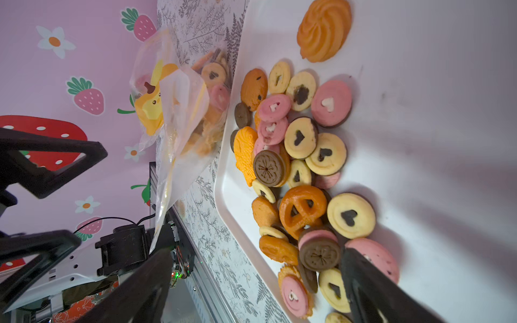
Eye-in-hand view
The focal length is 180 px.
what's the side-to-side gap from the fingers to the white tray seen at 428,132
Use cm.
Right 10 centimeters.
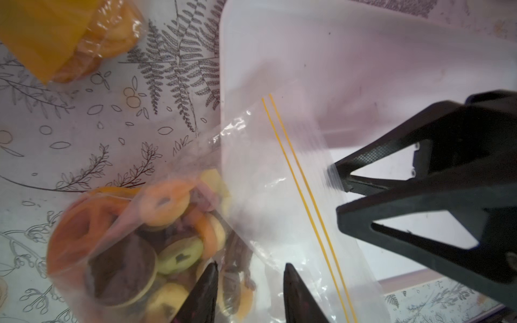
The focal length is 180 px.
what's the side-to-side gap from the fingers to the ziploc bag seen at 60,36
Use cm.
Left 10 centimeters.
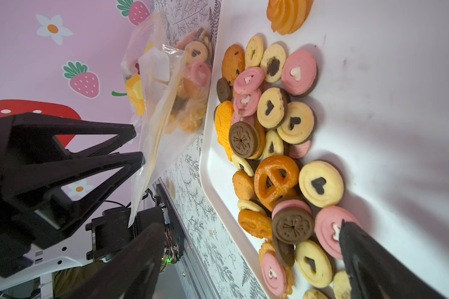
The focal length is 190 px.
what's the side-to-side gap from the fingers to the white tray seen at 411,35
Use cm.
Right 8 centimeters.
